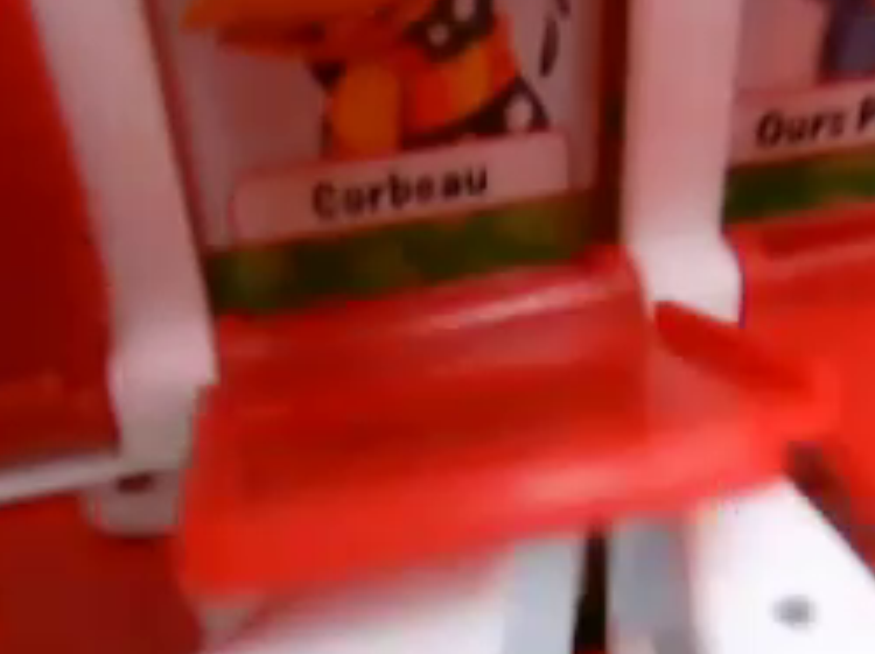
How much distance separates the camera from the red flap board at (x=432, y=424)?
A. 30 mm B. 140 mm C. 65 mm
C. 65 mm

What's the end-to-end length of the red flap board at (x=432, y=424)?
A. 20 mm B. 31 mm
B. 31 mm

